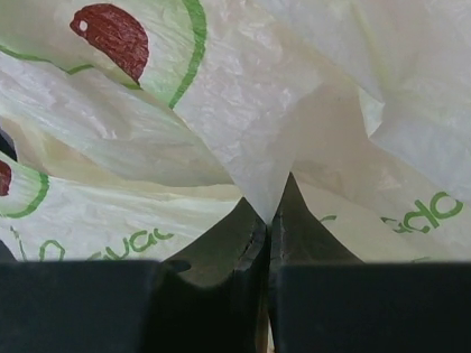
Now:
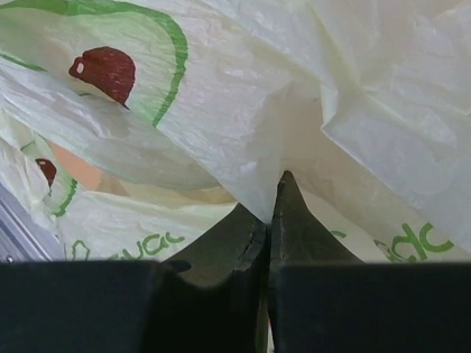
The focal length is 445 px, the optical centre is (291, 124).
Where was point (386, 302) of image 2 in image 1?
on the gripper
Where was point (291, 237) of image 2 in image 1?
on the gripper
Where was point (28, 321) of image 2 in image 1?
on the gripper
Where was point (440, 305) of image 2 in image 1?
on the gripper
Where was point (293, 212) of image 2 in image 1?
on the gripper
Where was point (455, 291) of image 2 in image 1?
on the gripper
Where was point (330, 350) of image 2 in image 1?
on the gripper
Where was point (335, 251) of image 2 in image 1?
on the gripper
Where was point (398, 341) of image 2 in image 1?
on the gripper
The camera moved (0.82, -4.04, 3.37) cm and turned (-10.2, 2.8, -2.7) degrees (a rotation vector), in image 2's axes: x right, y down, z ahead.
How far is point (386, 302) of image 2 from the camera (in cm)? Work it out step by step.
Match in image 1: it moves with the camera, so can't triangulate
Depth ≈ 3.2 cm
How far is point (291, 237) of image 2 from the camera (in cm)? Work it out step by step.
Match in image 1: it moves with the camera, so can't triangulate
Depth ≈ 9.2 cm
